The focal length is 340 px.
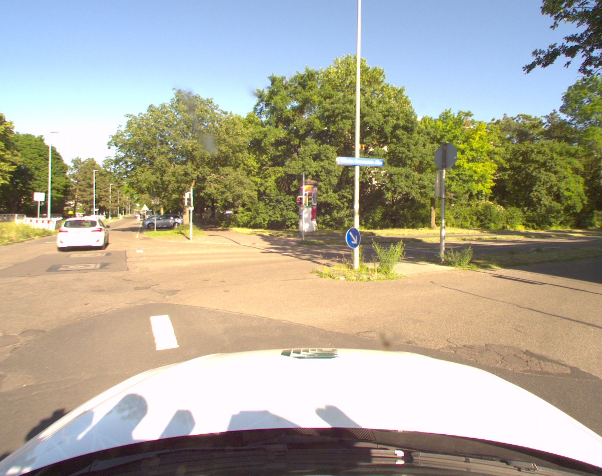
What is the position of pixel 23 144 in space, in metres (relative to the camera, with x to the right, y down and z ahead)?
(-44.58, -14.93, 55.20)

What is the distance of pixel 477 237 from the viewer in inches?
1143

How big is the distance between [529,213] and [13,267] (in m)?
52.9

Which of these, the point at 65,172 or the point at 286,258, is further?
the point at 65,172

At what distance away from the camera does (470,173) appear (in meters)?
30.6

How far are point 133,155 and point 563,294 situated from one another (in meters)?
27.9

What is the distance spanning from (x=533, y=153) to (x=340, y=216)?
31.6m

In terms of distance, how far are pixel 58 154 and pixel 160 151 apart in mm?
45026

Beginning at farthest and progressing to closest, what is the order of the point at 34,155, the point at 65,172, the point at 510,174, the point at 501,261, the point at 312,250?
the point at 65,172
the point at 34,155
the point at 510,174
the point at 312,250
the point at 501,261

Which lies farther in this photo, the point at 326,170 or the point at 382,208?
the point at 382,208

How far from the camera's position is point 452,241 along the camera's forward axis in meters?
25.3

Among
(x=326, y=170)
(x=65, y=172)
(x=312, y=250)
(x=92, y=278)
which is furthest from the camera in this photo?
(x=65, y=172)

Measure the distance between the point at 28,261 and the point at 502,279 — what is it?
45.8 feet

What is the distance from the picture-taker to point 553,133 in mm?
60914

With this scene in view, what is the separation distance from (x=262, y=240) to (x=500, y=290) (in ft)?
52.0

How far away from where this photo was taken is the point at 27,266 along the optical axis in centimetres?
975

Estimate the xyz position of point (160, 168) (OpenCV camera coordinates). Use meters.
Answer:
(-10.53, -5.17, 25.63)

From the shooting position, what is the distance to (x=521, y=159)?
154 ft

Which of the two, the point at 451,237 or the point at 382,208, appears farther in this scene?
the point at 382,208

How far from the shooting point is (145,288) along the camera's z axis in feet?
23.9

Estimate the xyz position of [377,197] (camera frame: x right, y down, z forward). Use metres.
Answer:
(7.48, -4.01, 33.62)

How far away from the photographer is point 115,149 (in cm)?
2464

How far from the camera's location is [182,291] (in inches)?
278
